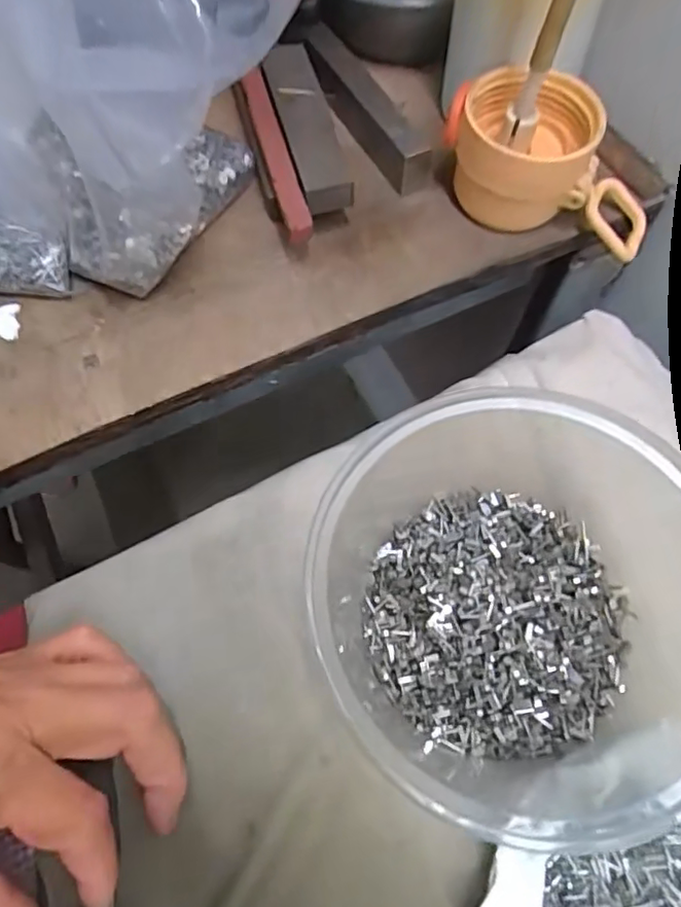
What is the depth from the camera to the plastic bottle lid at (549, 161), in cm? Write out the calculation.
Edge pixels: (456, 198), (636, 198)
Real size across the view ≈ 8.6 cm
Size in pixels = 636 - 456 = 180 px
Focal length ≈ 600 px
Depth = focal length * real size / size in pixels = 600 * 8.6 / 180 = 28.7 cm
